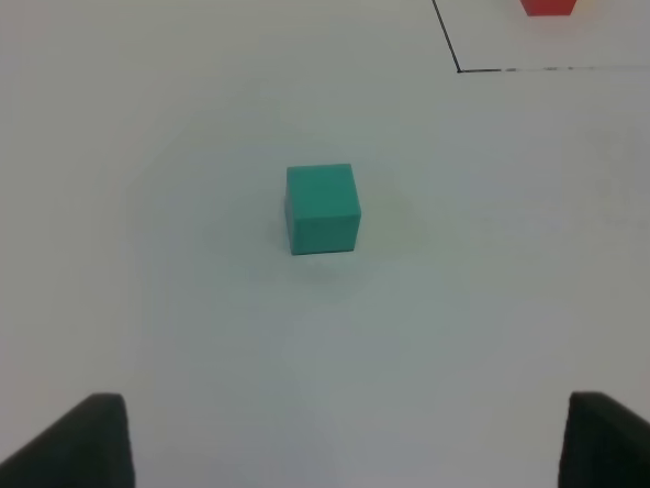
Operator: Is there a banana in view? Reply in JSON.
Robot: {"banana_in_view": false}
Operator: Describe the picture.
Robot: A teal cube sits on a white surface between two dark gripper fingers, with part of a red object and some black lines near the top right.
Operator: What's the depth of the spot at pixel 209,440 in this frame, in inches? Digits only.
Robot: 12.0
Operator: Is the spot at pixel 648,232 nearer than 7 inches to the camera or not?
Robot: No.
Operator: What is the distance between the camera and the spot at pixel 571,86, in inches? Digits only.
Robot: 17.7
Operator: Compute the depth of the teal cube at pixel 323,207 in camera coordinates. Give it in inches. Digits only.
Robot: 13.5
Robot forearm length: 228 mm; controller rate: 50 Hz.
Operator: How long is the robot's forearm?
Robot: The robot's forearm is 228 mm long.
